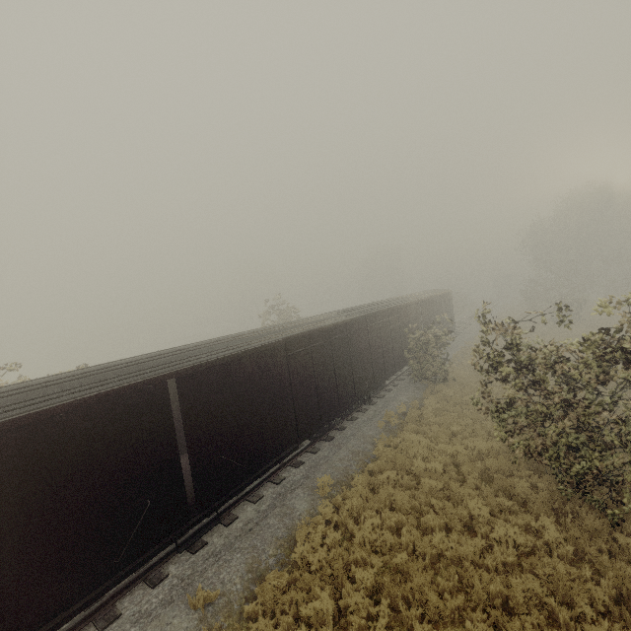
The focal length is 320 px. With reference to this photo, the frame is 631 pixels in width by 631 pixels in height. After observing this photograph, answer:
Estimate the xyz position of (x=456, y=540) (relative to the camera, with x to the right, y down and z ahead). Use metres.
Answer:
(3.52, 5.60, 7.85)

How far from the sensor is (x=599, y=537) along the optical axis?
24.1 feet

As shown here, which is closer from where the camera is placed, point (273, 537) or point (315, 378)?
point (273, 537)

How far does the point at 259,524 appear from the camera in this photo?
8.92m

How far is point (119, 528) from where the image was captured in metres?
6.16

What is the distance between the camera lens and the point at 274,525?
8.77 meters

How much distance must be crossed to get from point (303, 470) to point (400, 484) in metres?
3.33

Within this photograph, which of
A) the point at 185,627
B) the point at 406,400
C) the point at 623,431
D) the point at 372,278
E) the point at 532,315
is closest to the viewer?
the point at 185,627

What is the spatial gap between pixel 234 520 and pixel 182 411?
13.0 ft

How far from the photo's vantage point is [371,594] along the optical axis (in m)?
6.98

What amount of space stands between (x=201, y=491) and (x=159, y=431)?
6.44 ft

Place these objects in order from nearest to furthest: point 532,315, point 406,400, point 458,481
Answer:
1. point 458,481
2. point 406,400
3. point 532,315

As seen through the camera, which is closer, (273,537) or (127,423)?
(127,423)

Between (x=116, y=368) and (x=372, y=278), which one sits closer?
(x=116, y=368)

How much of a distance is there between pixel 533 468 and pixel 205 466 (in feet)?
32.7

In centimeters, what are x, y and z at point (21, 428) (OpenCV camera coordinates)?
(-480, 184, 515)

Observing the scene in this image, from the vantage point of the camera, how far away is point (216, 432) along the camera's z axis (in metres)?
8.04

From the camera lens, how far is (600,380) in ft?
23.1

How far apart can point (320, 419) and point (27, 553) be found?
812cm

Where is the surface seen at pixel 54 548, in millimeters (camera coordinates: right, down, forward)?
(-4430, 3961, 5359)

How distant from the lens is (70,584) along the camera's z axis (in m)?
5.49

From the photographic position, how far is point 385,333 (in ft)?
55.1
